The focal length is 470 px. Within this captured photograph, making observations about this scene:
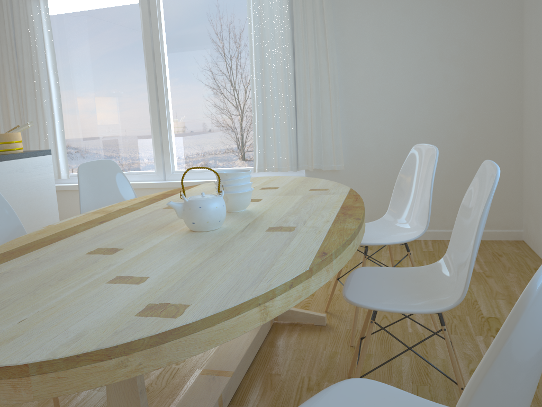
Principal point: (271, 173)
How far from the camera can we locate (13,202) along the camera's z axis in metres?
3.08

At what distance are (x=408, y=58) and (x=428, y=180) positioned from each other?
175 centimetres

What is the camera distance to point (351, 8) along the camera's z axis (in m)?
3.76

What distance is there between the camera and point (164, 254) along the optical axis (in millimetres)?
1305

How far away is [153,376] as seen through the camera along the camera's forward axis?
2037 millimetres

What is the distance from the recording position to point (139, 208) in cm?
204

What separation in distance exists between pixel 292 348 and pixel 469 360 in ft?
2.53

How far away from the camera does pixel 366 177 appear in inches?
154

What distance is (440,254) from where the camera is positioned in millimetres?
3448

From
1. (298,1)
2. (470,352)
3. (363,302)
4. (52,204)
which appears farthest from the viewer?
(298,1)

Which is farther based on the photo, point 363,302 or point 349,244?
point 363,302

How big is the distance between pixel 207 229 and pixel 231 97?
282cm

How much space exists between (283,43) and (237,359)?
2.65 m

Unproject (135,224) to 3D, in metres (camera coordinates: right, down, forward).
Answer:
(-0.50, 0.19, 1.72)

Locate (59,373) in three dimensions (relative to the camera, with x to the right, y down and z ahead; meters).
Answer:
(-0.34, 0.32, 0.76)

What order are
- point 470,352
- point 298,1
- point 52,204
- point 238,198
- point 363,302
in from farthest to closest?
point 298,1 > point 52,204 > point 470,352 > point 238,198 > point 363,302

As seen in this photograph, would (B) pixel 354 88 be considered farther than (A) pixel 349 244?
Yes

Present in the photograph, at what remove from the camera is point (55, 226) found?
1.77 m

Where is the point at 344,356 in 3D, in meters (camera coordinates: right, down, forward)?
(0.33, 0.82, 2.10)

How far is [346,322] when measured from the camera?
244cm

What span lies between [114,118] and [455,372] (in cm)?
388

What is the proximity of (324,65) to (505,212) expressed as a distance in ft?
6.05
